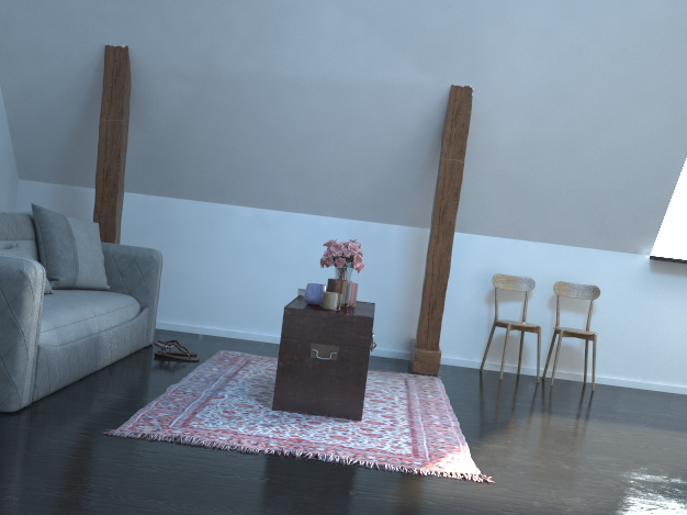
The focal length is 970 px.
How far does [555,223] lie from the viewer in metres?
6.80

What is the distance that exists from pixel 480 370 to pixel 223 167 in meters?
2.29

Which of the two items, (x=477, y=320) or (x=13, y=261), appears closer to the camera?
(x=13, y=261)

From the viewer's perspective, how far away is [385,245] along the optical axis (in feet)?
22.9

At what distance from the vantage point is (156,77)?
635cm

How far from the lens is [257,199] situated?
695 centimetres

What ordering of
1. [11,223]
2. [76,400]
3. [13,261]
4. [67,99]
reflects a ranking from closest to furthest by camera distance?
[13,261] → [76,400] → [11,223] → [67,99]

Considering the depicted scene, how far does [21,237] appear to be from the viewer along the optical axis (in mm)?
5438

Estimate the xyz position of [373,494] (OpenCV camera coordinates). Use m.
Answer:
(0.10, 0.81, 3.33)

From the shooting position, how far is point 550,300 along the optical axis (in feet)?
22.8

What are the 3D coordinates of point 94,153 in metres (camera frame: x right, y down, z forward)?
(-1.74, -0.73, 6.83)

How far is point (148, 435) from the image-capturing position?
12.4 ft

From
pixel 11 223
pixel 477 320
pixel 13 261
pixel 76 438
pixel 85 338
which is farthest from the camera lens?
pixel 477 320

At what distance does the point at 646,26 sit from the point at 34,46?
3834mm

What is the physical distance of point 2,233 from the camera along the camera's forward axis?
17.1 ft

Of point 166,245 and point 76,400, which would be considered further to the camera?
point 166,245

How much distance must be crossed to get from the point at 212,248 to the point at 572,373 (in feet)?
8.96

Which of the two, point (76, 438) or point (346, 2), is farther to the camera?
point (346, 2)

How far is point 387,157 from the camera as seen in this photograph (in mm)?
6579

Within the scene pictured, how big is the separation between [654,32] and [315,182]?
2.43m

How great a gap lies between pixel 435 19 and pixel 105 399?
3.01m

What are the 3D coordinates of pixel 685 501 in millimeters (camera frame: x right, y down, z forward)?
(1324, 944, 3766)

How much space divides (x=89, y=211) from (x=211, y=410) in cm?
310
